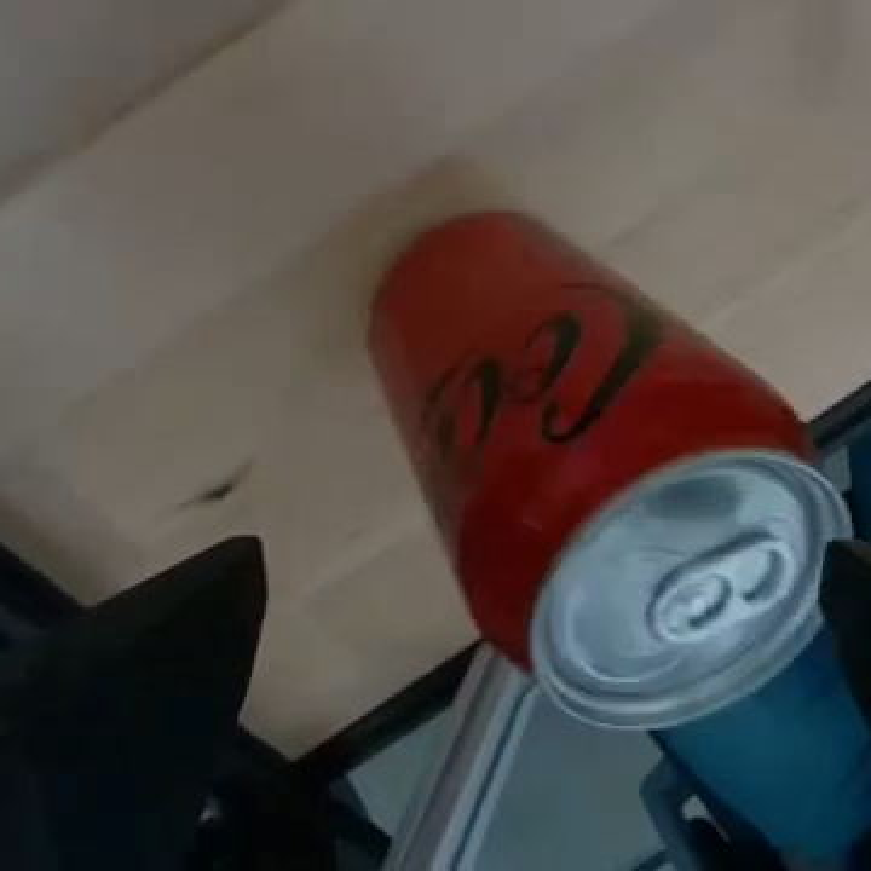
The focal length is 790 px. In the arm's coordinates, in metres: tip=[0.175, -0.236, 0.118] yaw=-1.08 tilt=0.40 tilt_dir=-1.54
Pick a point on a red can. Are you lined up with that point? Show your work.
Red can: at (543, 424)
Spot straight below the gripper: (489, 476)
Offset right in the image ≈ 0.010 m
Offset up in the image ≈ 0.008 m
Image right, in the arm's axes = (cos(yaw), sin(yaw)) = (cos(-1.08), sin(-1.08)) = (0.471, -0.882)
Image up, in the arm's axes = (-sin(yaw), cos(yaw)) = (0.882, 0.471)
Move = offset right · image right + offset up · image up = 0.010 · (0.471, -0.882) + 0.008 · (0.882, 0.471) = (0.012, -0.005) m
Target = tip + move = (0.175, -0.236) + (0.012, -0.005) = (0.187, -0.241) m
Distance to move = √(0.012² + (-0.005)²) = 0.013 m
Lined up (within 0.02 m)? 0.013 < 0.02, so yes
